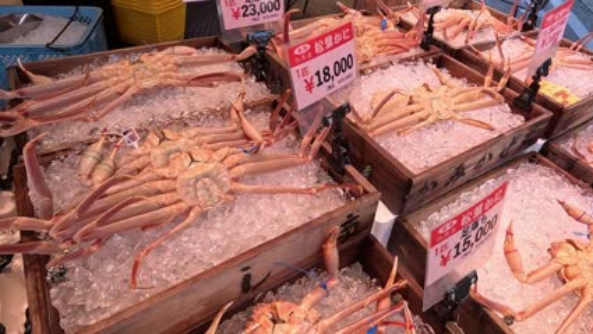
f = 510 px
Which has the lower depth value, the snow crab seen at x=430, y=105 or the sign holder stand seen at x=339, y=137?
the sign holder stand

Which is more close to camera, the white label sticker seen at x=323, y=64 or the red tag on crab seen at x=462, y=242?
the red tag on crab

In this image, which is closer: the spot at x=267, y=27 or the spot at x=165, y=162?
the spot at x=165, y=162

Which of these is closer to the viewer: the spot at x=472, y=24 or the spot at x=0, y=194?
the spot at x=0, y=194

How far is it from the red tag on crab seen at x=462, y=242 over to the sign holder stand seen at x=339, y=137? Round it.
0.28 m

